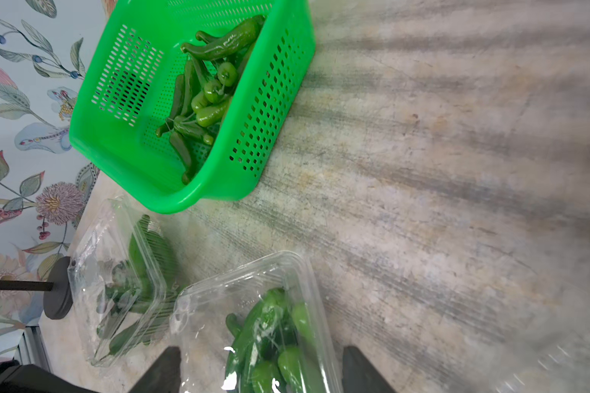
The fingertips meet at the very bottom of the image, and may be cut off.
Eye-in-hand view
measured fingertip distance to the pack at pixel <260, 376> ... 9.7cm
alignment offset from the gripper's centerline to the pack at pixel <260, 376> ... left 0.1cm, then down 8.2cm
